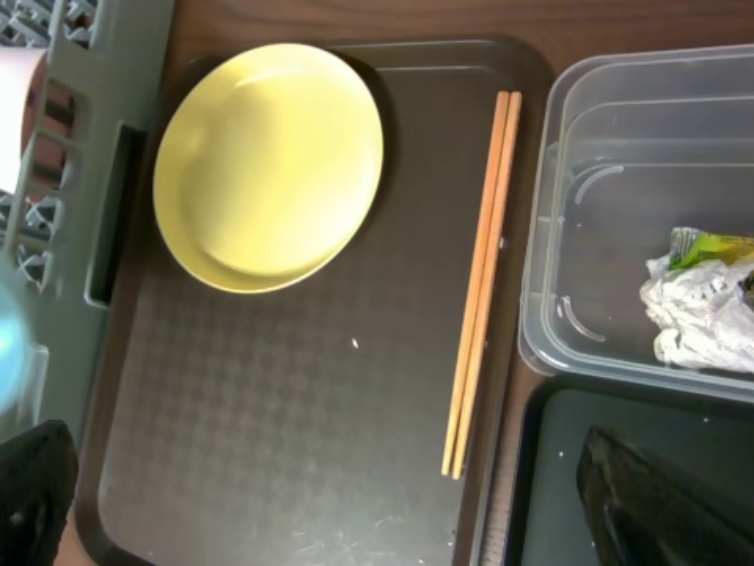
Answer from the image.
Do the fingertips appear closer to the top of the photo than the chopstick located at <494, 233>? No.
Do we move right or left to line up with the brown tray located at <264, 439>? It's left for the brown tray located at <264, 439>.
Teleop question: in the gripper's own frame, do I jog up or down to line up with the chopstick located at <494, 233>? In the gripper's frame, the vertical direction toward the chopstick located at <494, 233> is down.
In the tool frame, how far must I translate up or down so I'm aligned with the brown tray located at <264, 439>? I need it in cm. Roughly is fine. The TCP, moving up or down in the gripper frame to center on the brown tray located at <264, 439>, needs to go 17 cm down.
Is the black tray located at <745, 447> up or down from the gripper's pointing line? In the gripper's own frame, the vertical direction toward the black tray located at <745, 447> is down.
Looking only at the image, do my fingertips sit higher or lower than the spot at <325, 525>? The fingertips are higher in the image.
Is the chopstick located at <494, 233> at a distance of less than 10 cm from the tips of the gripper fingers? no
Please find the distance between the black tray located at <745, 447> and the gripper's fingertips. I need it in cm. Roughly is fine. Distance is 27 cm.
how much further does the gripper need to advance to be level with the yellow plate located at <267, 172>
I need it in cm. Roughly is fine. Around 31 cm to go.
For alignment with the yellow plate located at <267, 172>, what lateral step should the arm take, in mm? For the yellow plate located at <267, 172>: 42 mm left.
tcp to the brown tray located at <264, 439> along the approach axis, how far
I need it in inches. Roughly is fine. Approx. 8 in.
